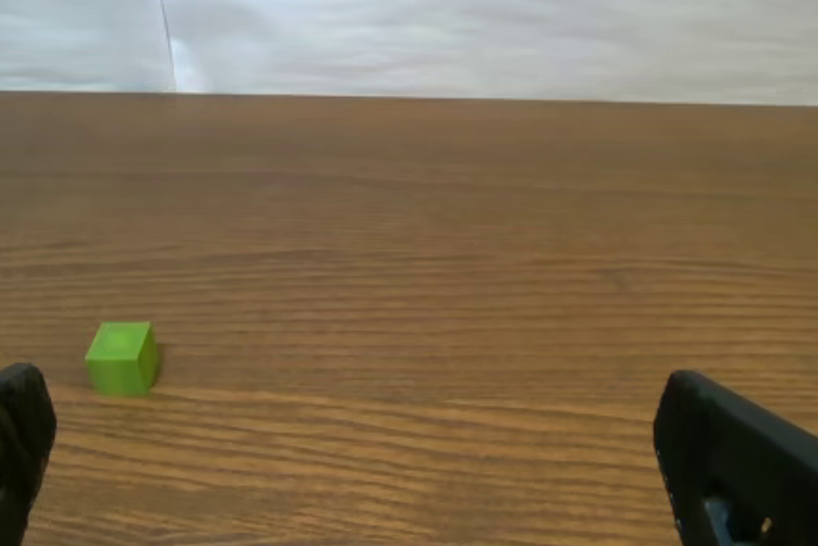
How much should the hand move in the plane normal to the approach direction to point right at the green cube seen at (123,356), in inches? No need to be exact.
left 5in, down 5in
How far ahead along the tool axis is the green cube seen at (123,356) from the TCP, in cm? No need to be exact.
~16cm
